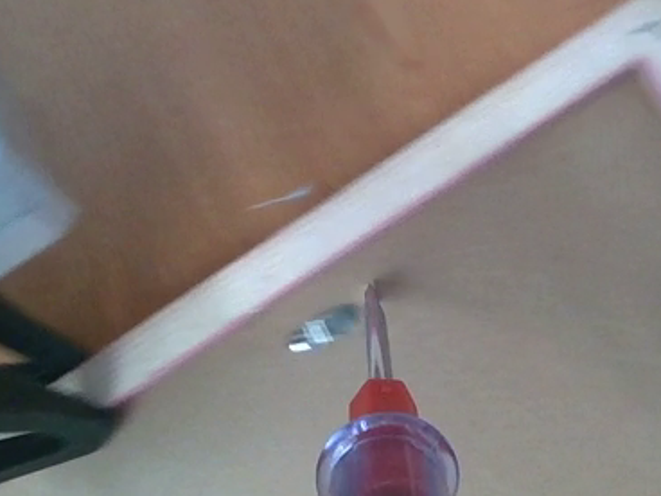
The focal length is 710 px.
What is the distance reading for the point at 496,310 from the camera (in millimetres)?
211

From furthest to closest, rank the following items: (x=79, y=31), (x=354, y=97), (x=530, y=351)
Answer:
(x=79, y=31) > (x=354, y=97) > (x=530, y=351)

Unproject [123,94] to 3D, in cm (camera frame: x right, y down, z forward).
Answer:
(-6.9, -5.1, 24.6)

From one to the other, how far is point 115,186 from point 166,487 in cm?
10.1

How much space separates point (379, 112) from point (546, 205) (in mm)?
60

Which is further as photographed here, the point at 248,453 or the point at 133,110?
the point at 133,110

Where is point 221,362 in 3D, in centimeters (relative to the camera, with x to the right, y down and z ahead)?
(-3.5, 3.7, 22.9)

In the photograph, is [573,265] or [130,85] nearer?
[573,265]

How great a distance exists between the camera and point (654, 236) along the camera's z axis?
8.03 inches

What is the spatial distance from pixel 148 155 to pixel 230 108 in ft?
0.10

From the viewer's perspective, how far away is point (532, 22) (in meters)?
0.22

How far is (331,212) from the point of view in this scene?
217 mm

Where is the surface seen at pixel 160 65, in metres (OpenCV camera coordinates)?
(-0.056, -0.060, 0.244)

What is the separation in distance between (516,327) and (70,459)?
143 millimetres

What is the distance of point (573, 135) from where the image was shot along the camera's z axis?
213 mm

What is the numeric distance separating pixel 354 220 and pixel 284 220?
0.083ft

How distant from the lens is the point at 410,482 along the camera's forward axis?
99 mm

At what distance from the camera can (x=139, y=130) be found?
0.799ft

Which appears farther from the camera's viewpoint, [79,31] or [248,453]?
[79,31]

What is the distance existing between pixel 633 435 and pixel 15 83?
23.4cm

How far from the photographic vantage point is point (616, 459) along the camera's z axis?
19.9 centimetres

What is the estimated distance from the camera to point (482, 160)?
21.6 centimetres

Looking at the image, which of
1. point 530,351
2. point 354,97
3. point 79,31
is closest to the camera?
point 530,351
